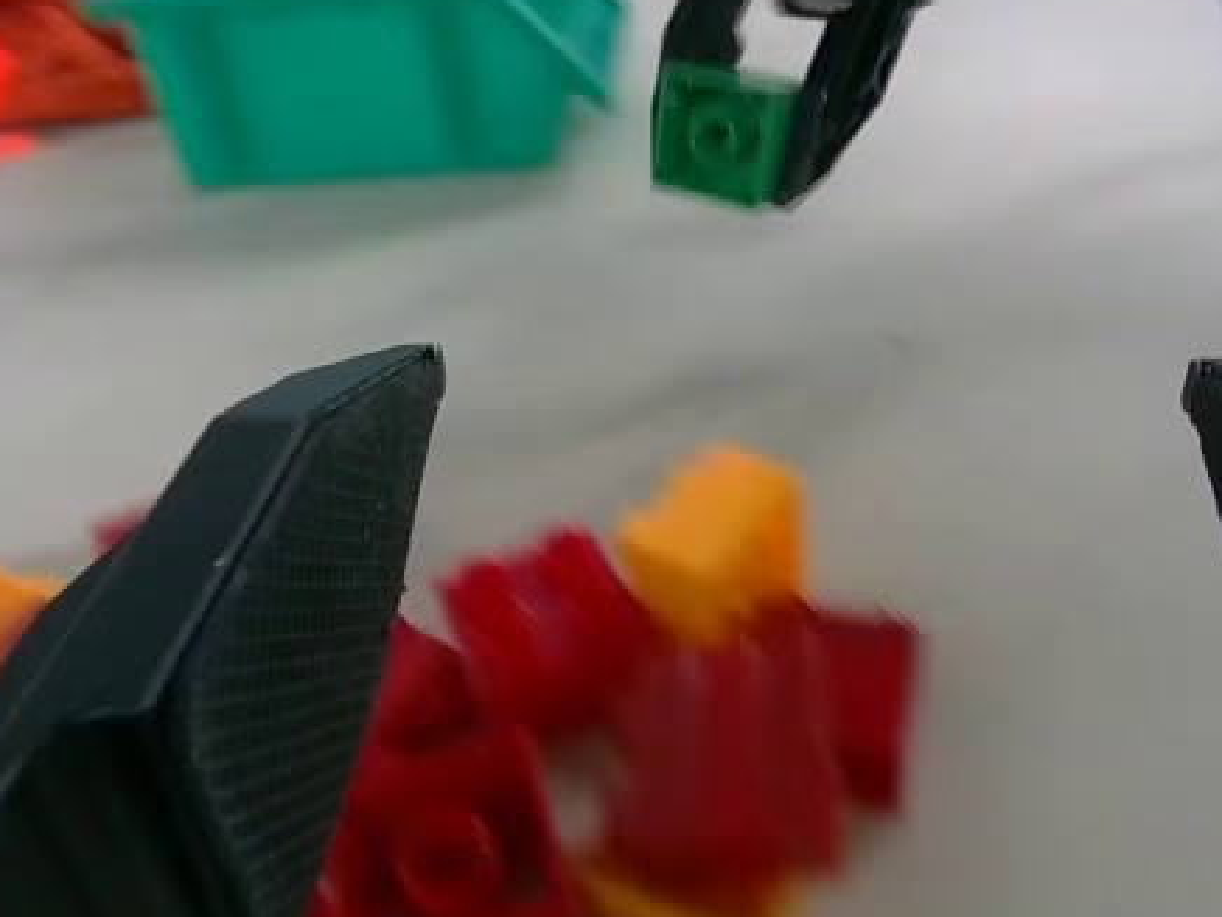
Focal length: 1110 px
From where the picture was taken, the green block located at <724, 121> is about 280mm away.
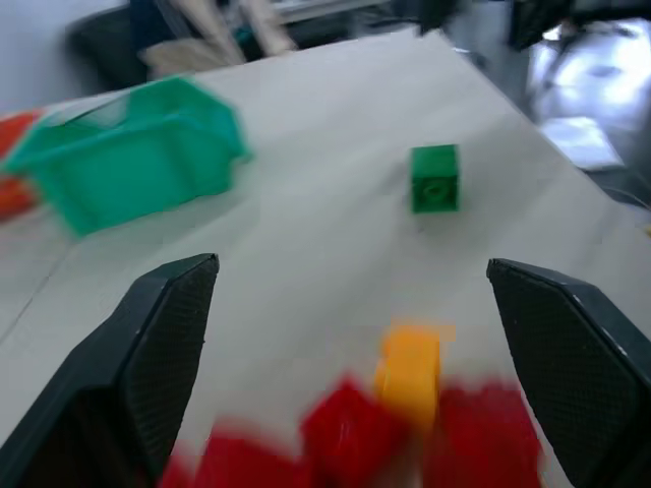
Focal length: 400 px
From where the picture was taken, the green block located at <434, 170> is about 267mm away.
